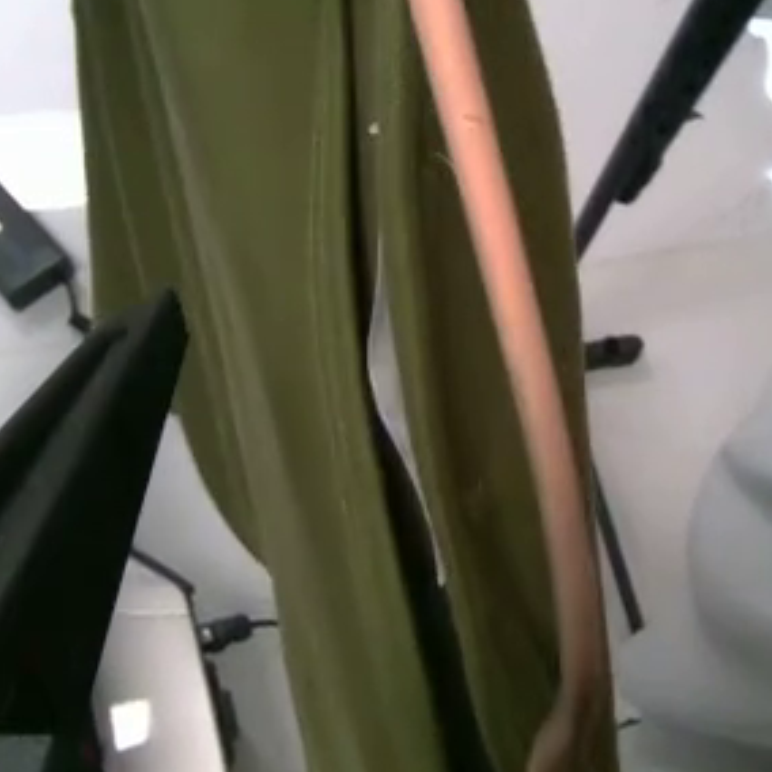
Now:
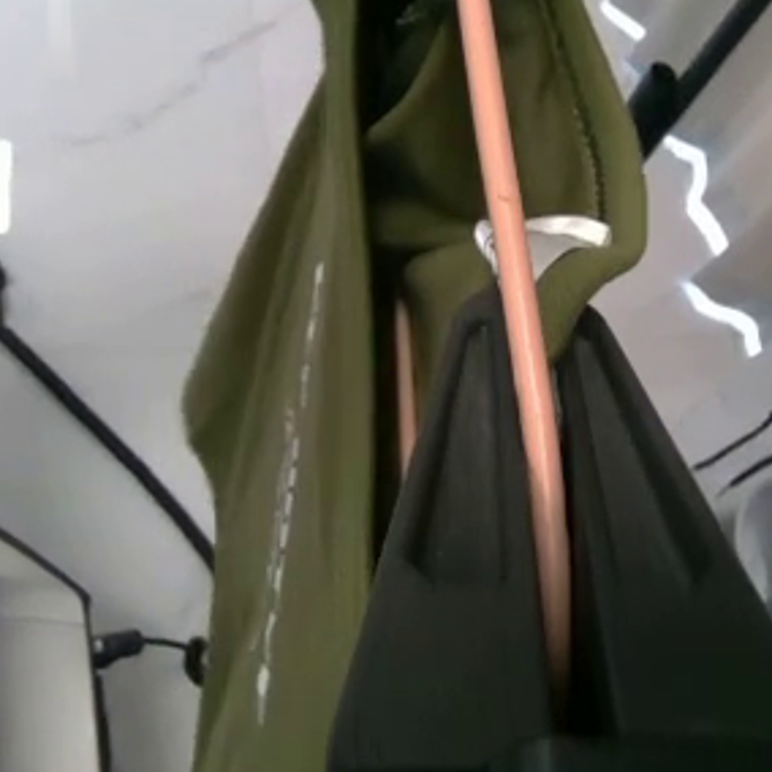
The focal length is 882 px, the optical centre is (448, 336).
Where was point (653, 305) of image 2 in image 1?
[744, 203]
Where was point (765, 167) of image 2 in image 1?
out of view
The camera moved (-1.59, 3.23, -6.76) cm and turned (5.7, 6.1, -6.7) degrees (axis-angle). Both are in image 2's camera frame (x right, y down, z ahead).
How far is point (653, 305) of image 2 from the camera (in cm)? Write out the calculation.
Same point in image 1: (744, 203)
Lens distortion: small
With the camera's turn undone = (744, 203) rotated by (-5.7, -6.1, 6.7) degrees = (649, 323)
Parallax in y = 323 − 305 = 18 px
Pixels from centre = 323 − 336 = -13 px
Depth = (focal length × move down − pixels from centre × move ahead) / parallax = (882 × 3.23 − (-13) × (-6.76)) / 18 = (2848.86 − 87.88) / 18 = 2760.98 / 18 = 153.4 cm
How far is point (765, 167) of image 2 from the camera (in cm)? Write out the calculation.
Same point in image 1: out of view, so can't triangulate
Estimated depth ≈ 152.4 cm
